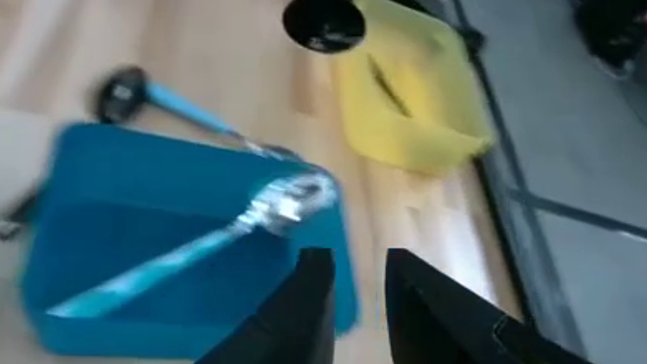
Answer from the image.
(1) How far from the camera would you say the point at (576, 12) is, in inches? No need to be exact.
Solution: Approximately 139 inches
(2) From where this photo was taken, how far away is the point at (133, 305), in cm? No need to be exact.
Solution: Approximately 33 centimeters
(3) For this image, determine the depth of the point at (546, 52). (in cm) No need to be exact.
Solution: Approximately 305 centimeters
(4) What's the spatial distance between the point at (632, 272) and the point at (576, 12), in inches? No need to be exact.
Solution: Approximately 82 inches
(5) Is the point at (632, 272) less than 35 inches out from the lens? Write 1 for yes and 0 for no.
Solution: 0
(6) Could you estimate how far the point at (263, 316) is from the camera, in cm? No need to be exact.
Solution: Approximately 7 centimeters
